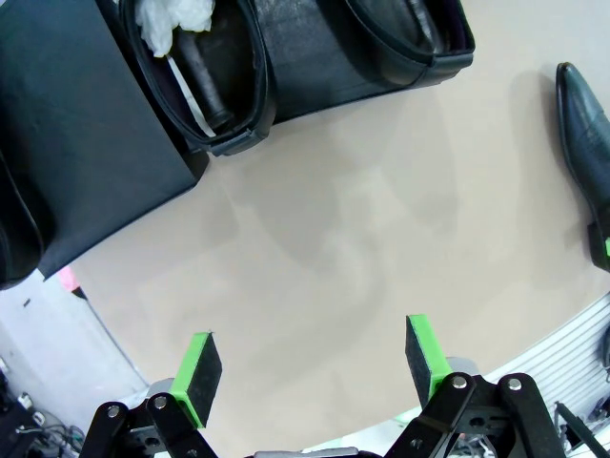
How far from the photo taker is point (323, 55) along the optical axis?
0.784 ft

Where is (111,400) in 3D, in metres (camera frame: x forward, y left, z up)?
(1.559, 1.097, -0.920)

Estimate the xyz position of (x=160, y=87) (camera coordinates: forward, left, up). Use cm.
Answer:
(18.1, 8.8, 8.8)

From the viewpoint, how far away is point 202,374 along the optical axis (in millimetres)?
125

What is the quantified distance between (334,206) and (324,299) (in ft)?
0.333

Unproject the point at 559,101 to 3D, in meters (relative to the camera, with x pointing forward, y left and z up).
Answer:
(0.283, -0.273, 0.144)

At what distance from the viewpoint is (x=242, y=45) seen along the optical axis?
0.640 ft

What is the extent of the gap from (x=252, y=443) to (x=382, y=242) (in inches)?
13.40

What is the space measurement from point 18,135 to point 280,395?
1.358 feet

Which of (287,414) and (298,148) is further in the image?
(287,414)

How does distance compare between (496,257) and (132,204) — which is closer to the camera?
(132,204)

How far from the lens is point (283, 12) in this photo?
0.220m

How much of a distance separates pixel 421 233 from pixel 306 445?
13.24 inches

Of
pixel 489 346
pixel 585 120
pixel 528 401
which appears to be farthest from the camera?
pixel 489 346

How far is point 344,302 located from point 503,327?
219mm

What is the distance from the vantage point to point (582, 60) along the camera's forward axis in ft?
0.957

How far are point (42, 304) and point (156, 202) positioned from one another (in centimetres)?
171.2

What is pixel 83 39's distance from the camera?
0.199m

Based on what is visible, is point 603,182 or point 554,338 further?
point 554,338

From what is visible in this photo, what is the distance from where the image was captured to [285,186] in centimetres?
33.5

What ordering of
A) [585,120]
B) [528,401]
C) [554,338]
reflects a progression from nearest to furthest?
[528,401] < [585,120] < [554,338]

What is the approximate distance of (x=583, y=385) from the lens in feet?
2.000

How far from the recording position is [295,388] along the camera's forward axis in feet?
1.324
